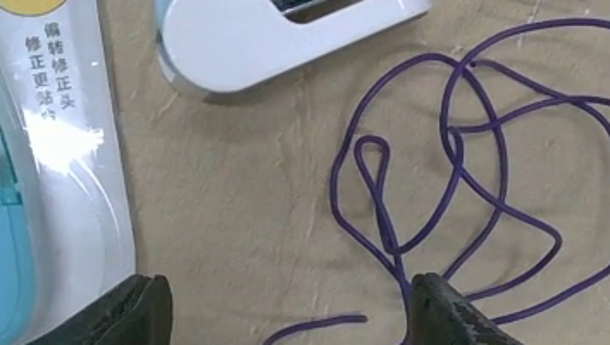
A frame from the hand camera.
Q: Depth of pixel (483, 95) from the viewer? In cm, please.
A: 20.3
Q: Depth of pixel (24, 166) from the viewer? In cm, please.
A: 16.7
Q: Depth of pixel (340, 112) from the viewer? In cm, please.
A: 19.5
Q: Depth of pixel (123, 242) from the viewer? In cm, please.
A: 17.9
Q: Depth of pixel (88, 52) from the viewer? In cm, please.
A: 17.7
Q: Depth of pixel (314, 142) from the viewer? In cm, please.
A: 19.4
